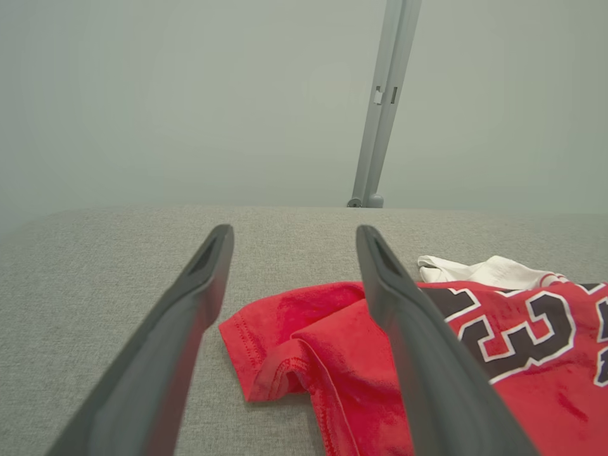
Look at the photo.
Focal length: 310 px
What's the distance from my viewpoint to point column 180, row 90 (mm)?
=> 601
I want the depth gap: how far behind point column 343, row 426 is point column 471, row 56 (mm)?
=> 474
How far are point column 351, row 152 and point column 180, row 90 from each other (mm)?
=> 393
